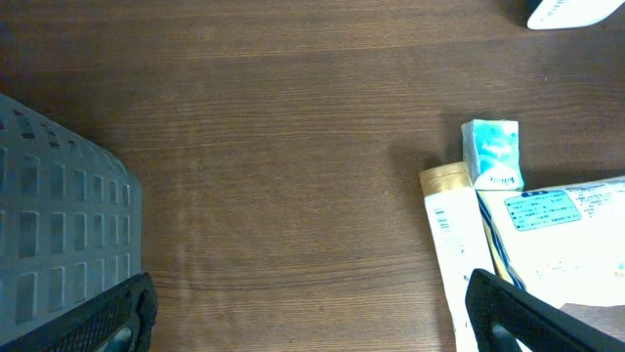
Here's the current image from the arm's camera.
<question>Which would the camera see as farther away: the spot at x=555, y=116 or the spot at x=76, y=263?</question>
<answer>The spot at x=555, y=116</answer>
<question>Give the depth of the spot at x=157, y=172 relative to the camera. I need it in cm. A rough figure will do.</question>
<answer>36 centimeters</answer>
<question>How far does the spot at x=183, y=275 lie from the point of view of this shot? I need it in cm. A rough figure will do.</question>
<answer>35 centimeters</answer>
<question>Range to the spot at x=290, y=186? I need it in cm. A rough figure will do.</question>
<answer>36 centimeters</answer>
<question>Is the spot at x=364, y=228 less than 70 centimeters from the camera? Yes or no?</question>
<answer>Yes</answer>
<question>The spot at x=383, y=29 is less than 61 centimeters from camera, true? Yes or no?</question>
<answer>Yes</answer>
